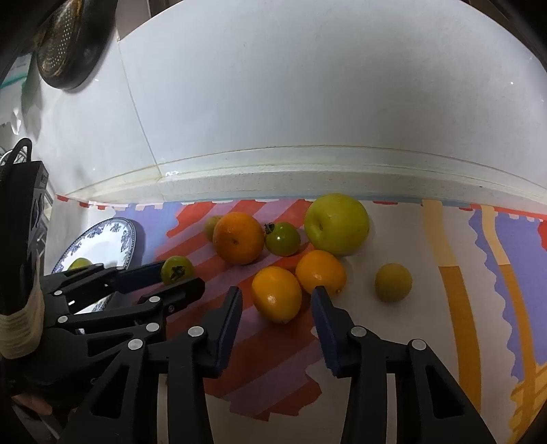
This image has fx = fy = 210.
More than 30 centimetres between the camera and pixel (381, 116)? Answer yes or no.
No

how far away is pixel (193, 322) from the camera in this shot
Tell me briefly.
Roughly 14.0 centimetres from the viewpoint.

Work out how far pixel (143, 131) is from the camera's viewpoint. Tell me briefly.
The camera is 19.7 centimetres from pixel (143, 131).

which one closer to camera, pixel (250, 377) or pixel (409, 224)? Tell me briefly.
Pixel (250, 377) is in front.

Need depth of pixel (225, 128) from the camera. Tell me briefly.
Pixel (225, 128) sits about 18.6 centimetres away.

